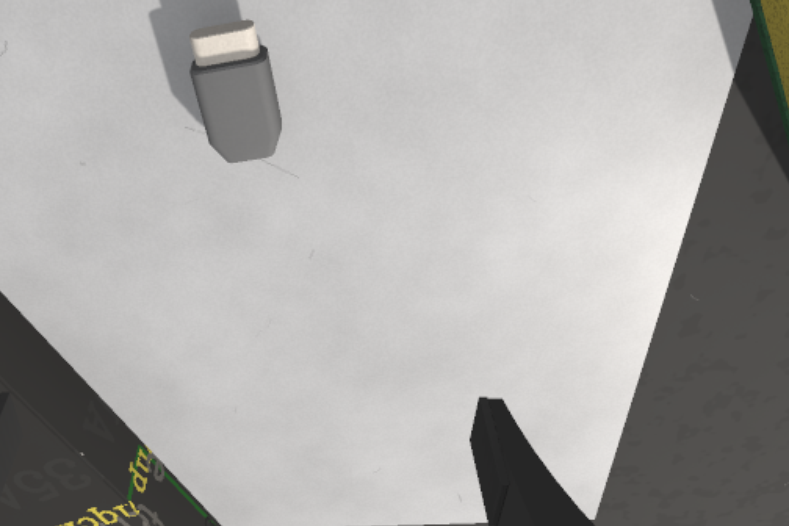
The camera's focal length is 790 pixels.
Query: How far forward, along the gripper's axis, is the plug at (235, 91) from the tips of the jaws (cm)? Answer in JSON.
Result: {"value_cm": 6.4}
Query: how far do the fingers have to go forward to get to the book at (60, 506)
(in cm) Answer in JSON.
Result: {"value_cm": 5.2}
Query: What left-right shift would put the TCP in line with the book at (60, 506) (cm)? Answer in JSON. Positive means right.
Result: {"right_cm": -6.8}
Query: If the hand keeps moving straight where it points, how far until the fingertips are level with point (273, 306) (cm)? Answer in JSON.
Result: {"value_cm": 7.8}
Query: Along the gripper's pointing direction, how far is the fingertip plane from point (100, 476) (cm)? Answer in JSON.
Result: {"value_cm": 5.3}
